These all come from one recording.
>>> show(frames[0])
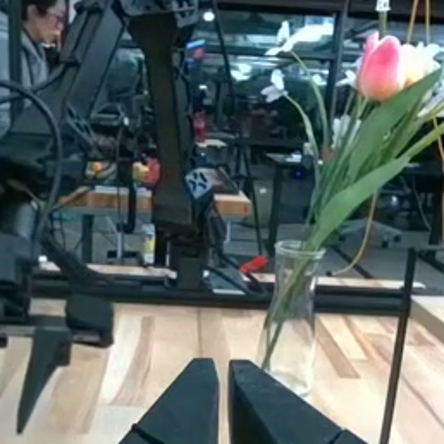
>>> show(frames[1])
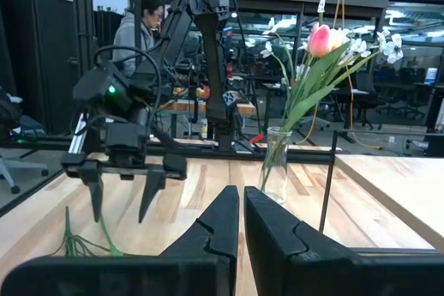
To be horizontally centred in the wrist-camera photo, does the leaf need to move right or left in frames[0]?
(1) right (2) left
2
